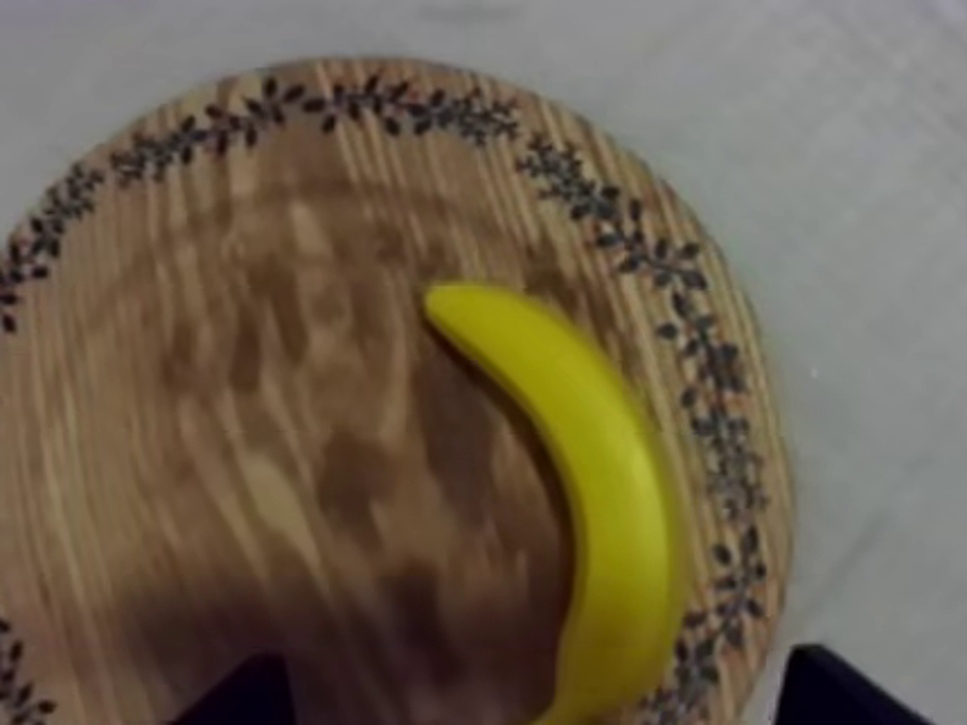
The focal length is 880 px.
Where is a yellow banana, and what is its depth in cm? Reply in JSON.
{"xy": [510, 334], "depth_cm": 29.1}
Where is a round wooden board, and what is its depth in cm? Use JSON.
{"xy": [242, 480], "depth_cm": 30.3}
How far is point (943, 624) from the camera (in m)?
0.29
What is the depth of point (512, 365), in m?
0.29
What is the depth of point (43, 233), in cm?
31.6
